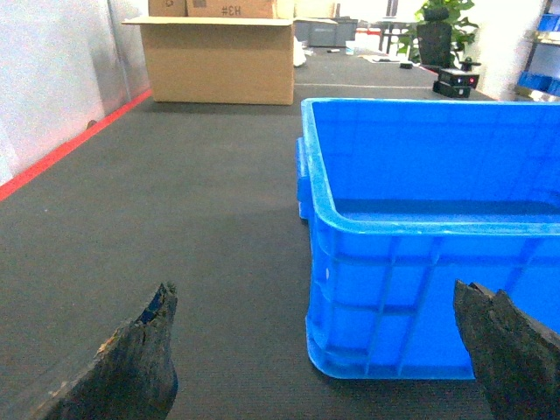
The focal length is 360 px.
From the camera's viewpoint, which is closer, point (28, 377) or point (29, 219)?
point (28, 377)

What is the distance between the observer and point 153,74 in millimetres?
1090

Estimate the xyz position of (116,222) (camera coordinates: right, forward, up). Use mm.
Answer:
(-257, 536, -7)

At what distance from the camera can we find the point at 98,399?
6.8cm

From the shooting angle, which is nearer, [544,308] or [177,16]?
[544,308]

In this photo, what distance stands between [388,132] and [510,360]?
46.9cm

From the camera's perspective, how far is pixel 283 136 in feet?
2.928

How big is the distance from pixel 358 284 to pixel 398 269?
31 mm

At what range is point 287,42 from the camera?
1038mm

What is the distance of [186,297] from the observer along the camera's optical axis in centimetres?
40.3

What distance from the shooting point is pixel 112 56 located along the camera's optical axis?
106.5cm

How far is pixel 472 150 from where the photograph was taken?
528 mm

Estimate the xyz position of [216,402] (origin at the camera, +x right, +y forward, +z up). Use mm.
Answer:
(-60, 300, -157)

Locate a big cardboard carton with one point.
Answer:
[219,57]

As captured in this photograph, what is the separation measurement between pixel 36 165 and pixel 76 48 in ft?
1.156

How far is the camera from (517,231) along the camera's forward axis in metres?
0.222

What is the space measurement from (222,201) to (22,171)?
44.8 cm
